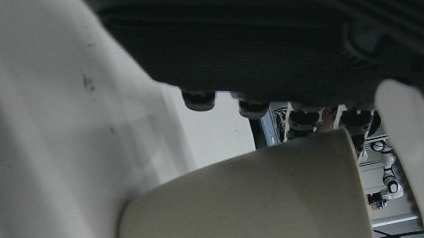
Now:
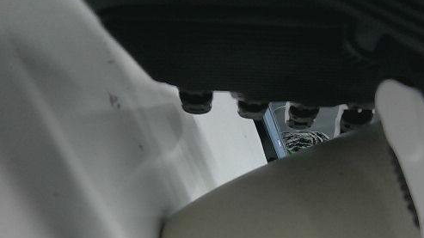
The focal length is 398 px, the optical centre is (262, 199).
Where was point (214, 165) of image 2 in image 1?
[194, 155]
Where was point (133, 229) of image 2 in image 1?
[91, 207]
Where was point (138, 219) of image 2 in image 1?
[98, 198]
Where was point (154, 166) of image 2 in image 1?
[124, 149]
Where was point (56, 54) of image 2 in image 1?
[30, 33]
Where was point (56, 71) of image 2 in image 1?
[27, 50]
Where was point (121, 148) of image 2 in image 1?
[89, 129]
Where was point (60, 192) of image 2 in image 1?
[15, 164]
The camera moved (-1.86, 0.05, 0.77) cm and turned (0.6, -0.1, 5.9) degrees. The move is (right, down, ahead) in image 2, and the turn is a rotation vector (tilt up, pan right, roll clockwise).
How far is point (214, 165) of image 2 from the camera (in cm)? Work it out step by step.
Match in image 1: (194, 155)
Lens distortion: small
Without the rotation = (194, 155) rotated by (-0.6, 0.1, -5.9) degrees = (191, 166)
Disparity in x = 191 - 214 = -23 px
Pixels from centre = 191 - 262 = -71 px
Depth = (focal length × move right - pixels from centre × move ahead) / disparity = (398 × (-1.86) - (-71) × 0.77) / (-23) = (-740.28 - (-54.67)) / (-23) = -685.61 / (-23) = 29.8 cm
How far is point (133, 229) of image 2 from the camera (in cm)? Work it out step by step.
Match in image 1: (91, 207)
Lens distortion: small
Without the rotation = (91, 207) rotated by (-0.6, 0.1, -5.9) degrees = (94, 229)
Disparity in x = 94 - 133 = -39 px
Pixels from centre = 94 - 262 = -168 px
Depth = (focal length × move right - pixels from centre × move ahead) / disparity = (398 × (-1.86) - (-168) × 0.77) / (-39) = (-740.28 - (-129.36)) / (-39) = -610.92 / (-39) = 15.7 cm
